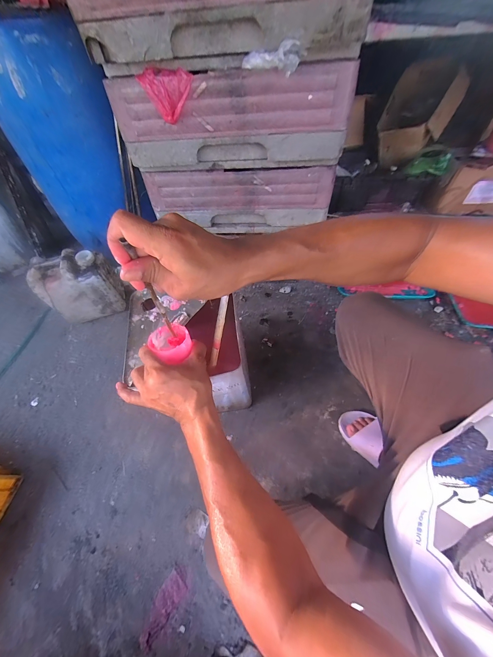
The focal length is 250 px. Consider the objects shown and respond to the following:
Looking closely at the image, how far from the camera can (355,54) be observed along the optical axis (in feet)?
1.72

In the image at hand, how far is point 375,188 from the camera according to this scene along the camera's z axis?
1.18 m

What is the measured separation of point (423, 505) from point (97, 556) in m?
0.78

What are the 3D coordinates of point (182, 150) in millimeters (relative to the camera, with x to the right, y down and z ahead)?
(-176, -486, 687)

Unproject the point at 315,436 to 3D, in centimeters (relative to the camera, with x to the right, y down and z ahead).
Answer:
(20.0, 31.1, 72.9)

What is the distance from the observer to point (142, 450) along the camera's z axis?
74.9 cm

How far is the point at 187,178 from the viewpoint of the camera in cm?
76.3

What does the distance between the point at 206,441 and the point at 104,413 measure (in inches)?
25.08

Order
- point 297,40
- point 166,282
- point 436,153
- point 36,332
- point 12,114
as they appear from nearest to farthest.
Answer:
point 166,282
point 297,40
point 12,114
point 36,332
point 436,153

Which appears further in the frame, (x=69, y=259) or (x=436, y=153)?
(x=436, y=153)

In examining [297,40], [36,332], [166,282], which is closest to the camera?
[166,282]

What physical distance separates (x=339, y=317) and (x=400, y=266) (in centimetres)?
19.4

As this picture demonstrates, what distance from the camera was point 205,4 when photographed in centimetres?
47.6

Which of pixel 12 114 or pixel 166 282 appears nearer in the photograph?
pixel 166 282

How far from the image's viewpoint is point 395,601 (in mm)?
336

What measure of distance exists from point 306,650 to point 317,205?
89.3 cm

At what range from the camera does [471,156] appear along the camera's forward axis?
1028mm

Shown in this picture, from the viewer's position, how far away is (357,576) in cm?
35.9

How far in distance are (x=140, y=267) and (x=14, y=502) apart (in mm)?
905

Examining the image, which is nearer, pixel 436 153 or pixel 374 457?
pixel 374 457

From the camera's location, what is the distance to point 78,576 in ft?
2.05

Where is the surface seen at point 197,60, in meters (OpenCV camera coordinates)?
(-0.109, -0.599, 0.563)

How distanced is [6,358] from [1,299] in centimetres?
30.5
